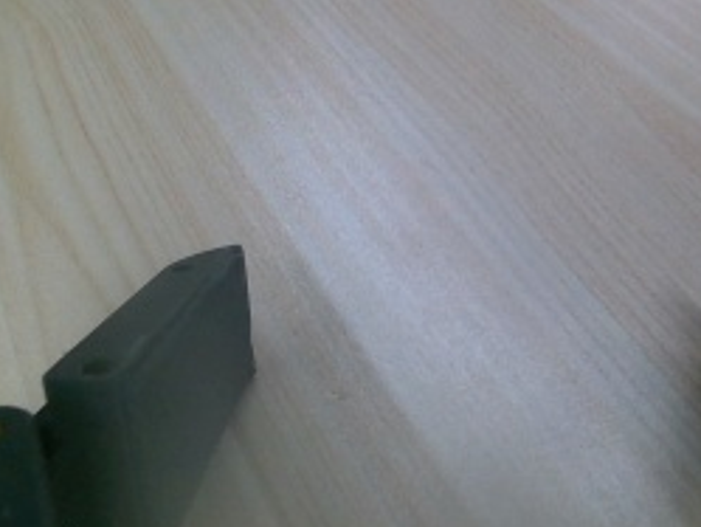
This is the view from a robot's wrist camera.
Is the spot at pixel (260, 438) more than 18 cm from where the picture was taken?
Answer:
nope
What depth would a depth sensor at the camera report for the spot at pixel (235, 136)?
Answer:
13.1 cm
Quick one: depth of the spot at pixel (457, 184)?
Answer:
11.9 cm
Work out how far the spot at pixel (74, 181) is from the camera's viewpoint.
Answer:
13.0 cm
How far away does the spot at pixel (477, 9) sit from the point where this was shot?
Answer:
14.0 cm
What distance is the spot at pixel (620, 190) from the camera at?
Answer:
11.4 cm
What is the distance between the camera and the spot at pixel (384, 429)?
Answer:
10.0 cm
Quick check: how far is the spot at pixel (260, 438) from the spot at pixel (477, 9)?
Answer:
10.5 cm
